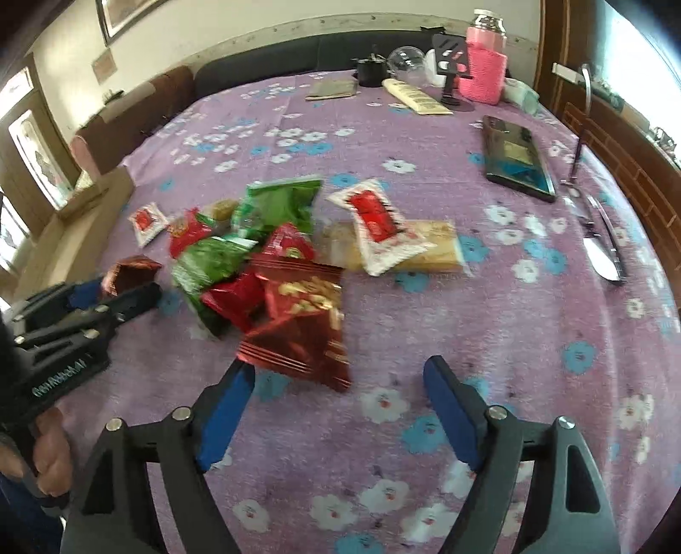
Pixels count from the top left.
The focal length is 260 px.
**Do you think pixel (487,399) or pixel (333,179) is closer to the camera?
A. pixel (487,399)
B. pixel (333,179)**
A

**Which is closer to where the photo was taken from, pixel (192,338) or pixel (274,123)?
A. pixel (192,338)
B. pixel (274,123)**
A

**From the camera's viewpoint, is pixel (135,409) closer in than pixel (175,254)?
A. No
B. Yes**
B

**Determine whether pixel (283,198) is positioned at a distance of less than 6 centimetres from the camera.
A. No
B. Yes**
A

**Tell me how far it is between pixel (274,123) and pixel (487,399).
A. 62.7 centimetres
B. 37.7 centimetres**
B

**how far apart pixel (192,338) and pixel (135,409)
A. 45.9 centimetres
B. 24.1 centimetres
C. 6.6 centimetres
D. 12.6 centimetres**
C

